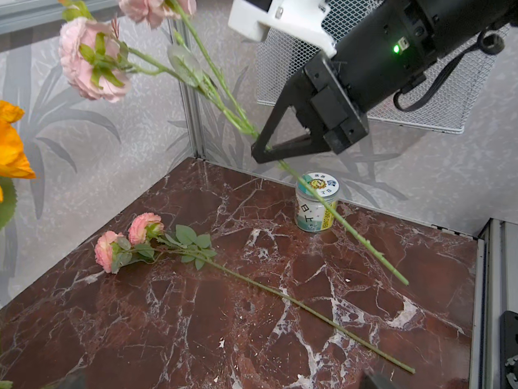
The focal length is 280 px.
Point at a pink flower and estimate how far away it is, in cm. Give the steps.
Position in the image: (145, 224)
Opposite edges: (128, 236), (160, 217)
Span in the image = sqrt((160 - 128)**2 + (236 - 217)**2) = 37 px
Real span ~ 7.3 cm
Distance from the camera = focal length * real span / span in the image = 280 * 7.3 / 37 = 55.2 cm
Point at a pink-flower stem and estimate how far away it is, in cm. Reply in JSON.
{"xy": [355, 338], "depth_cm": 41.9}
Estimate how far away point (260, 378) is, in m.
0.40
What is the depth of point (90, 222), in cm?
65.4
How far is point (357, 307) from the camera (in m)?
0.46
